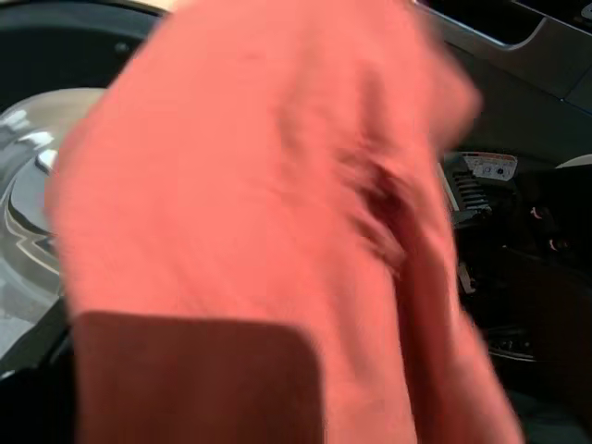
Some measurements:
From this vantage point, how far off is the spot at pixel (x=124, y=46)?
250mm

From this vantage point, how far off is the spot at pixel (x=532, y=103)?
273mm

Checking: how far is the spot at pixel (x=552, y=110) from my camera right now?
269mm

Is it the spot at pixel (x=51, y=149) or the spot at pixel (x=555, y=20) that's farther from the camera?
The spot at pixel (x=51, y=149)

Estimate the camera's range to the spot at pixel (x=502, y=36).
263mm

